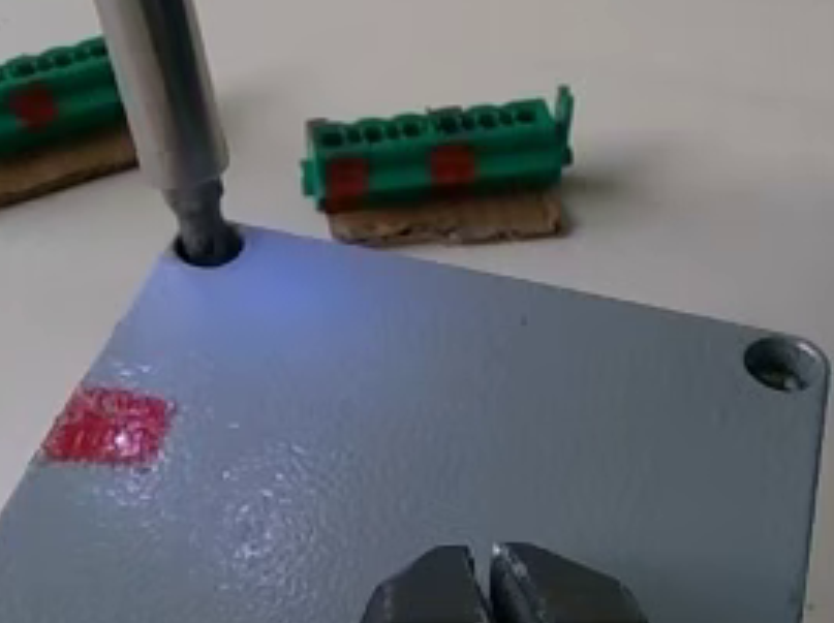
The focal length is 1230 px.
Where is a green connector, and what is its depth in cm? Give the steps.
Position in the image: (420, 156)
Edge pixels: (303, 169), (567, 135)
Size in the image = √((567 − 303)² + (169 − 135)²) = 266 px
Physical size ≈ 4.8 cm
Depth = focal length × physical size ÷ size in the image = 1230 × 4.8 ÷ 266 = 22.2 cm
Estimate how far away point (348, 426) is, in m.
0.121
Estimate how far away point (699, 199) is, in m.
0.226
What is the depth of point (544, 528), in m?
0.111
